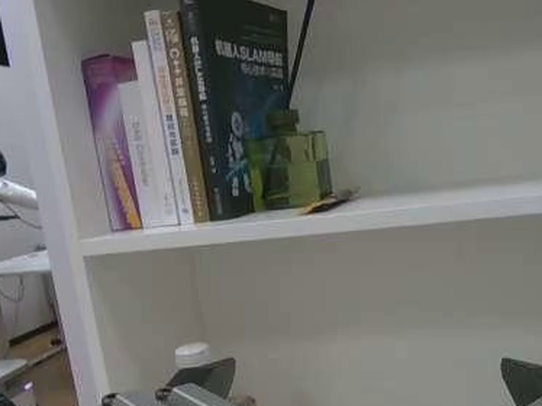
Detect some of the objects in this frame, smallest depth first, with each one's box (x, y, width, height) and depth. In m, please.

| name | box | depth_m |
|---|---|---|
| brown book | [161, 10, 49, 213] | 0.623 |
| white book | [145, 10, 48, 213] | 0.635 |
| white book | [132, 41, 48, 185] | 0.648 |
| white book | [119, 81, 42, 147] | 0.653 |
| white bottle | [175, 342, 39, 28] | 0.654 |
| purple book | [83, 55, 59, 176] | 0.658 |
| green glass diffuser bottle | [248, 109, 84, 101] | 0.687 |

